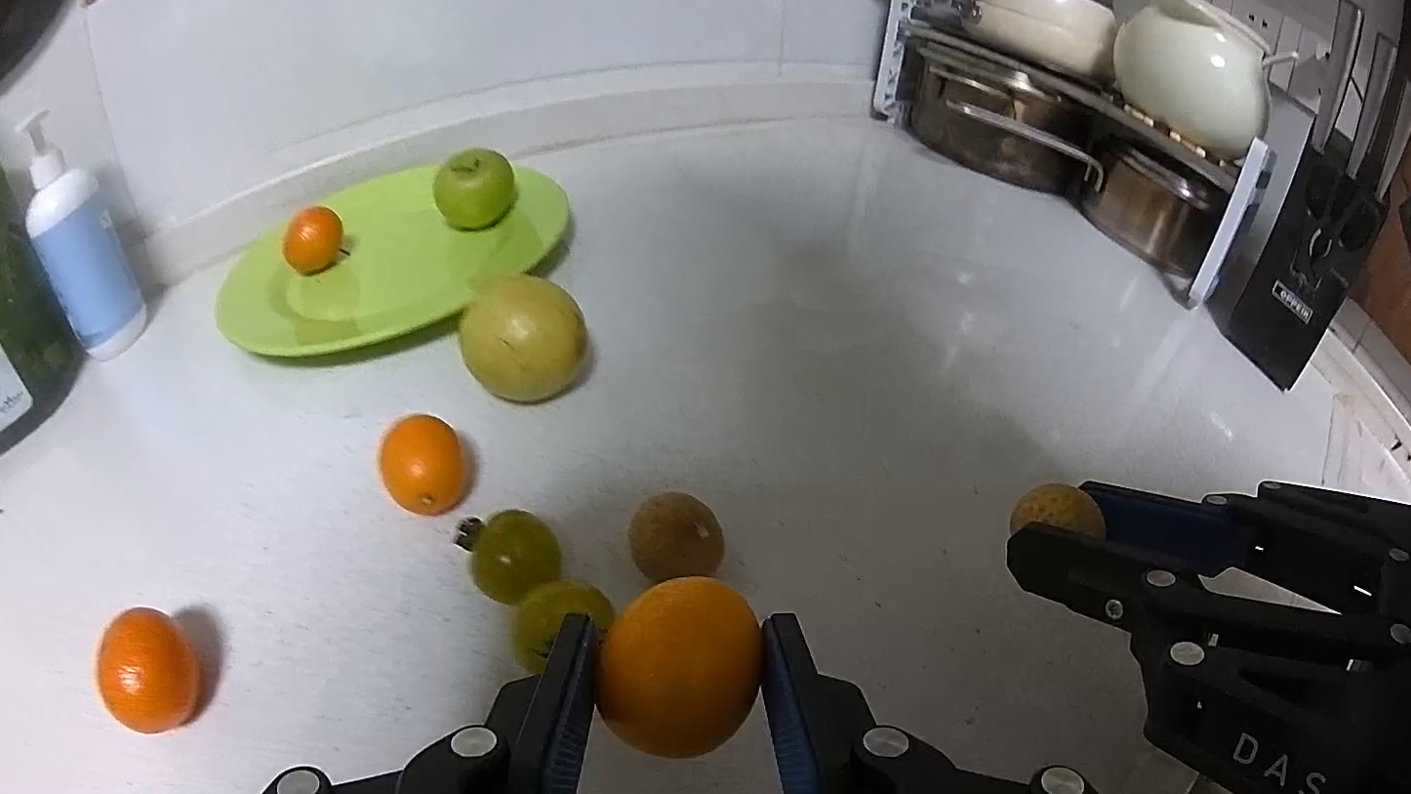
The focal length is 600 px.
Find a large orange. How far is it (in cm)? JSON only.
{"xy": [681, 667], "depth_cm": 10.1}
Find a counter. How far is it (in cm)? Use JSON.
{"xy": [881, 361], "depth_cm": 26.7}
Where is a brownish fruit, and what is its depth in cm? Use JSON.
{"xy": [1052, 506], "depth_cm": 13.9}
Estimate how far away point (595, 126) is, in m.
0.44
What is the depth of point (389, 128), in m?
0.36
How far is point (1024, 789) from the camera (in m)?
0.07
